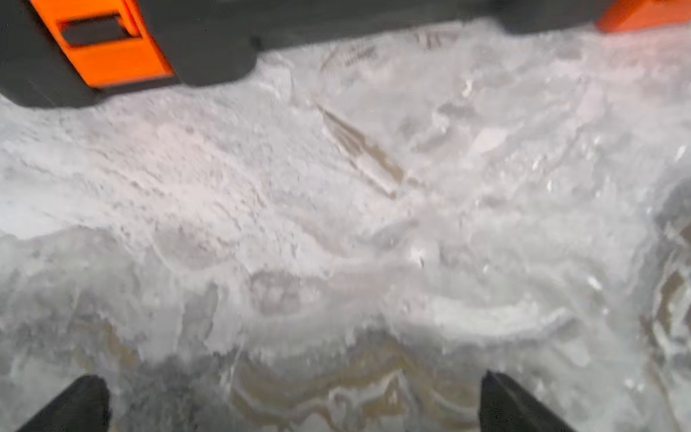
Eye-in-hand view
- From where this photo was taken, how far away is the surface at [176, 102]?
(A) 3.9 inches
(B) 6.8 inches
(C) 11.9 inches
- B
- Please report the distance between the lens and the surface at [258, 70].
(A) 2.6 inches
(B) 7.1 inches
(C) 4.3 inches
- B
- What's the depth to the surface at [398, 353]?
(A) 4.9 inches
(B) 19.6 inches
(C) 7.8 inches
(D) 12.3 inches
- A
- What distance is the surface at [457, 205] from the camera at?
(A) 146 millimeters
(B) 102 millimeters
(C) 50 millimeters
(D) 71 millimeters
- A
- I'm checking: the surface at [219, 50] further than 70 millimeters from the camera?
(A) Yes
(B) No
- A
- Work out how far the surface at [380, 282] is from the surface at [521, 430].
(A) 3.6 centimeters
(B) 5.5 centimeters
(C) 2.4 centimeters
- B
